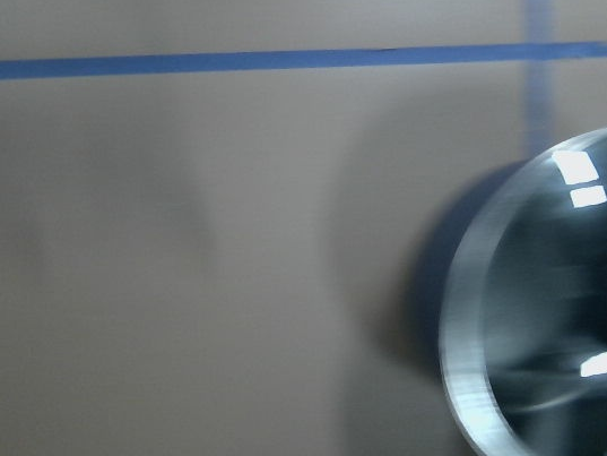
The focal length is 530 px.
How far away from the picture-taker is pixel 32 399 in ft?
0.980

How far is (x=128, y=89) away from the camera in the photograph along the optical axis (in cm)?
30.0

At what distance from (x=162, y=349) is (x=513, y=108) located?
0.258m

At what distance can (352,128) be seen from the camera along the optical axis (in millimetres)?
315

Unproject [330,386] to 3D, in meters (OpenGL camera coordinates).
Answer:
(0.016, -0.096, -0.316)

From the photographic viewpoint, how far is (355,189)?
12.42 inches

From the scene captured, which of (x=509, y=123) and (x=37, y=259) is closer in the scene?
(x=37, y=259)

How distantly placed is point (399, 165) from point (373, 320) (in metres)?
0.096

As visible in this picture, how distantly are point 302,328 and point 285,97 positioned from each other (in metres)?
0.137

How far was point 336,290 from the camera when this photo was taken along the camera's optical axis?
1.035ft

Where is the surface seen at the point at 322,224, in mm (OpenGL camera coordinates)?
(12, 2, -314)

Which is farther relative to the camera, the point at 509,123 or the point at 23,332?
the point at 509,123

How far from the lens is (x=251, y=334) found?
0.312m

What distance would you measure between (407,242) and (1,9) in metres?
0.260

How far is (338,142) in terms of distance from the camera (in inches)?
12.36

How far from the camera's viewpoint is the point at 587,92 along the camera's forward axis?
0.330 meters

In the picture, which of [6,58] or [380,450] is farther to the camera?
[380,450]

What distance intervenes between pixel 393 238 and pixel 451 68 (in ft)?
0.358

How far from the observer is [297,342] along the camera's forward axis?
31.4cm

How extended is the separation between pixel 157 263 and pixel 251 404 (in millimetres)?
100

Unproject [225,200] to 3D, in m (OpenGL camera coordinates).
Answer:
(-0.045, 0.016, -0.308)
